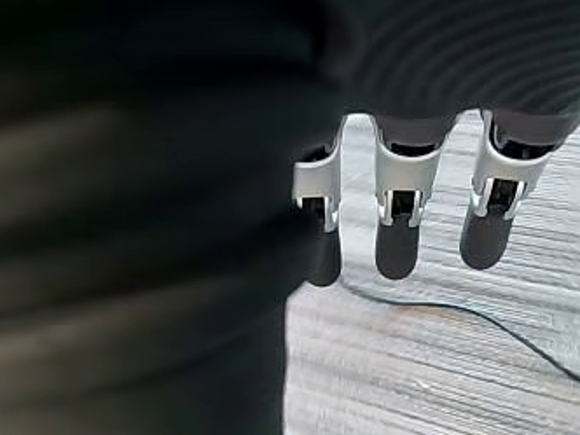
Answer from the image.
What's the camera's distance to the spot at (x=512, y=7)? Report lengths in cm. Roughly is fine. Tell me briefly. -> The estimated depth of the spot at (x=512, y=7) from the camera is 7 cm.
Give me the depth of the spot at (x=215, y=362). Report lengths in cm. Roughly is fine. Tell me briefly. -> The spot at (x=215, y=362) lies at roughly 6 cm from the camera.
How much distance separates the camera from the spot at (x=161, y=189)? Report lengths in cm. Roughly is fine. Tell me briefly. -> The estimated depth of the spot at (x=161, y=189) from the camera is 5 cm.
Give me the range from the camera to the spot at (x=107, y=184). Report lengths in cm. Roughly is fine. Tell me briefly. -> Measured from the camera, the spot at (x=107, y=184) is 5 cm away.
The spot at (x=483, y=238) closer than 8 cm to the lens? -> No.
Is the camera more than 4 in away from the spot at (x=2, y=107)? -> No.
